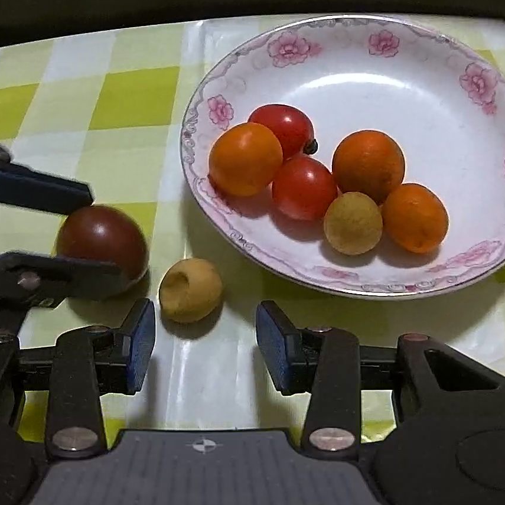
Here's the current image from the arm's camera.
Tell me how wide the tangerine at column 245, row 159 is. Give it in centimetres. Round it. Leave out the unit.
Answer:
3
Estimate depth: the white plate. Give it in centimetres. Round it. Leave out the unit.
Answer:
20
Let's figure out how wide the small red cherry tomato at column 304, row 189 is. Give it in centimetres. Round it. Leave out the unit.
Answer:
3
